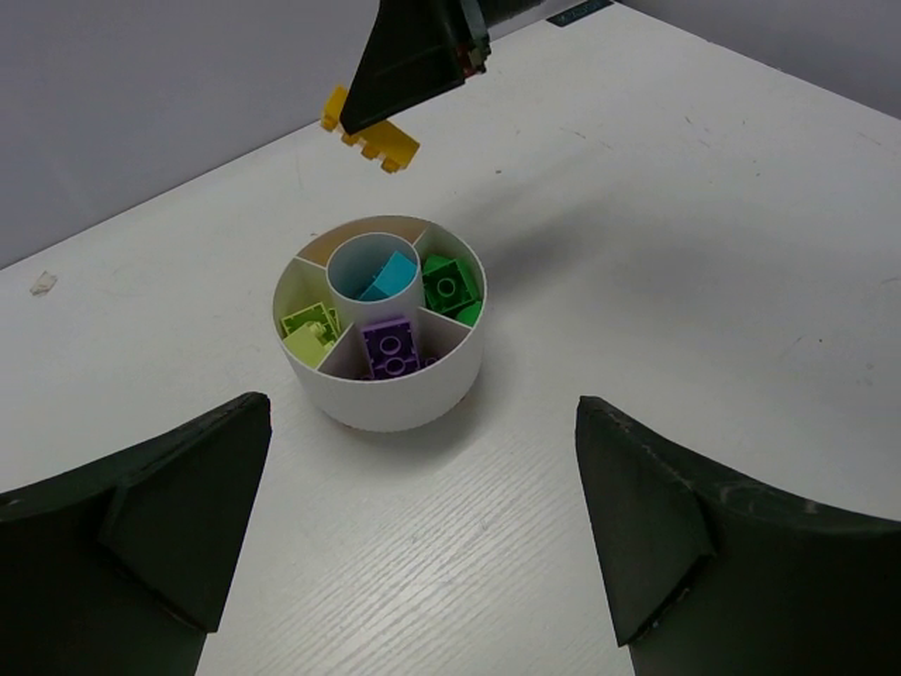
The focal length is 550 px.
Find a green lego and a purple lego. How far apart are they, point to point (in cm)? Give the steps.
Green lego: pixel (452, 289), depth ~ 40.4 cm
Purple lego: pixel (392, 355), depth ~ 35.8 cm
Offset in the image plane ~ 6.2 cm
Depth offset = 40.4 - 35.8 = 4.6 cm
Straight-line distance = sqrt(offset in the image plane**2 + depth offset**2) = sqrt(6.2**2 + 4.6**2) = 7.7 cm
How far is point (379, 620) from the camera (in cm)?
34.9
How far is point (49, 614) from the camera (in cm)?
6.8
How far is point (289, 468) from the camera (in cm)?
41.1
